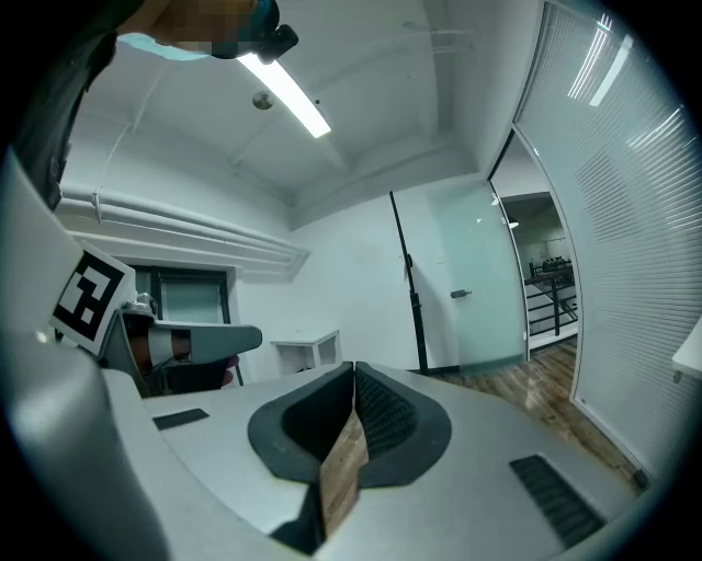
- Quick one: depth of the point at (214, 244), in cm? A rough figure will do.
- Depth: 168 cm.
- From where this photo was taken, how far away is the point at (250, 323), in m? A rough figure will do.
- Its depth is about 2.02 m.
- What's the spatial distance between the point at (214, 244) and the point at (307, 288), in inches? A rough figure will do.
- About 61 in, straight-line.
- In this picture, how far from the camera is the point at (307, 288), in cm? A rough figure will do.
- Approximately 275 cm.
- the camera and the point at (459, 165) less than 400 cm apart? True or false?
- true
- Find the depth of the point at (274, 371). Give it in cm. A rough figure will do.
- I'd estimate 219 cm.
